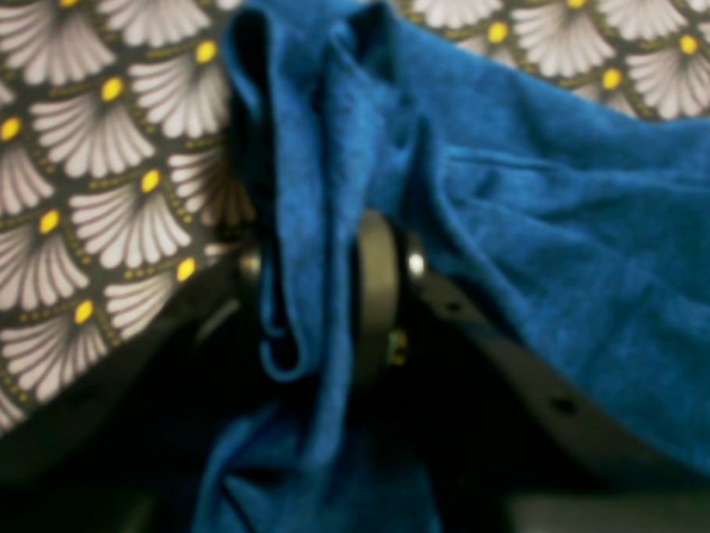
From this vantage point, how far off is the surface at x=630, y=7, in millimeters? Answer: 133
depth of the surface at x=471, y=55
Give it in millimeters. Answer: 124
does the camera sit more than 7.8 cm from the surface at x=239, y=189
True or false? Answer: true
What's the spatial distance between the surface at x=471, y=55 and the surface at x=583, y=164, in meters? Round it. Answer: 0.04
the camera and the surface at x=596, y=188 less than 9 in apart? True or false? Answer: true
